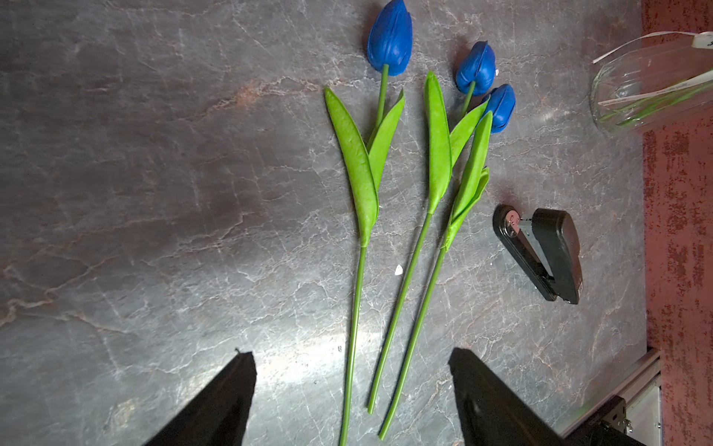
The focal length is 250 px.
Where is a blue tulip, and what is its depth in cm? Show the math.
Location: (390, 44)
Edge pixels: (370, 32), (412, 40)
Apparent size = sqrt((412 - 370)^2 + (40 - 32)^2) = 43 px
True size: about 3.2 cm
Depth = focal length * true size / apparent size = 250 * 3.2 / 43 = 18.6 cm
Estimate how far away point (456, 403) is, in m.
0.092
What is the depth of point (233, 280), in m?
0.159
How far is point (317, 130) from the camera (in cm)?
18.5
